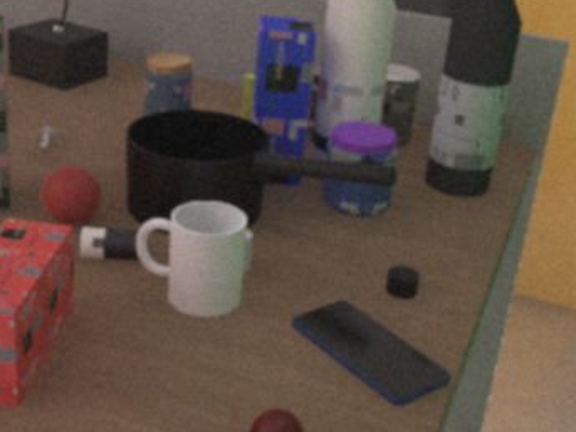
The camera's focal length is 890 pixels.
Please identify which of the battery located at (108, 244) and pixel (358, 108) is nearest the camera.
The battery located at (108, 244).
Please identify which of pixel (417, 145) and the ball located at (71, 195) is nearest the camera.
The ball located at (71, 195).
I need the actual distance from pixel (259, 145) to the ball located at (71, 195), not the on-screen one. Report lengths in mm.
243 mm.
